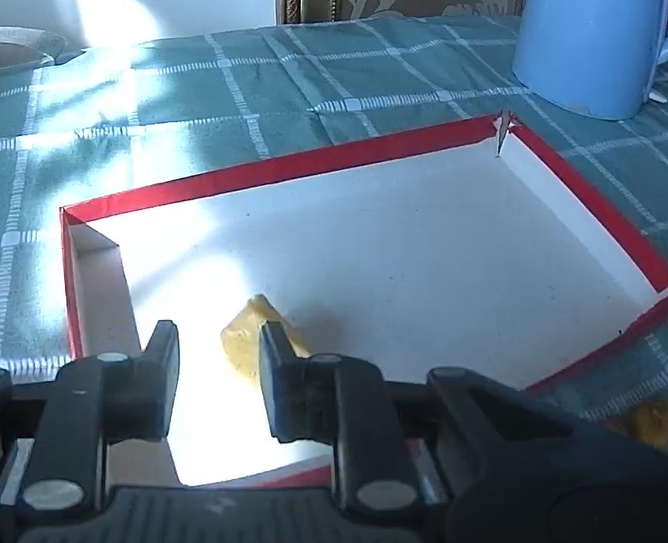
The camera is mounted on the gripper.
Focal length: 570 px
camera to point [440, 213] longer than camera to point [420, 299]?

yes

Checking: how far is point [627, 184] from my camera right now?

~41.8 cm

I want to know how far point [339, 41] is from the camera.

~56.3 cm

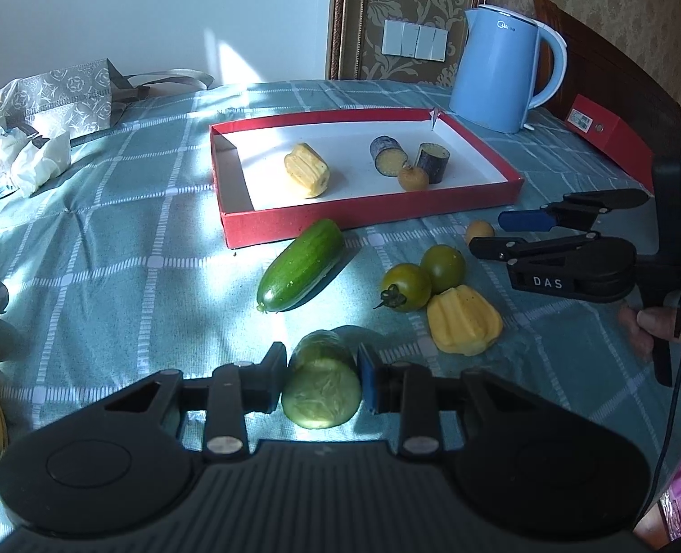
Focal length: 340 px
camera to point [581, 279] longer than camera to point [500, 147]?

no

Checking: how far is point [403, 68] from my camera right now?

~69.2 cm

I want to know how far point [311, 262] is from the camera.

~21.8 cm

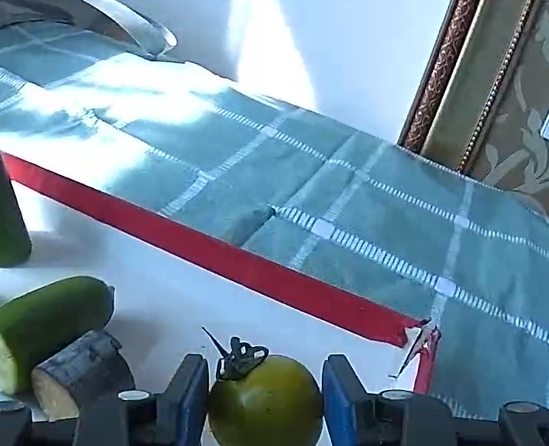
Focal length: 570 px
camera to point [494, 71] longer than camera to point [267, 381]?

yes

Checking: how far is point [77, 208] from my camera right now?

~30.6 cm

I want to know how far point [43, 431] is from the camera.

~8.5 cm

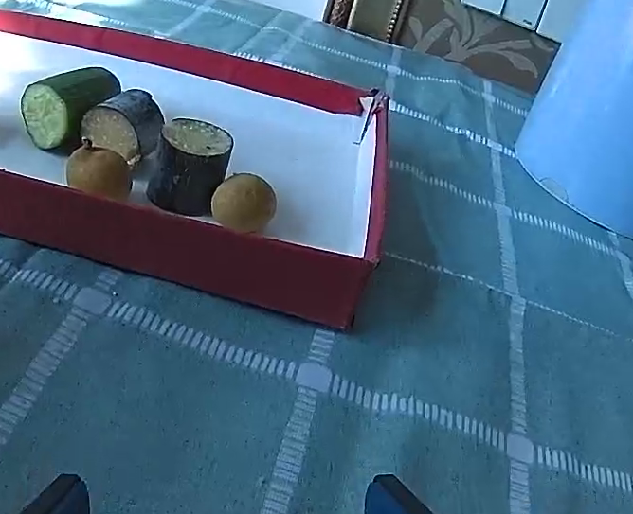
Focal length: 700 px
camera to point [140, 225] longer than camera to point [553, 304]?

no

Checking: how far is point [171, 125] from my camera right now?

~32.0 cm

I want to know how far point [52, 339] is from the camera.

~24.2 cm

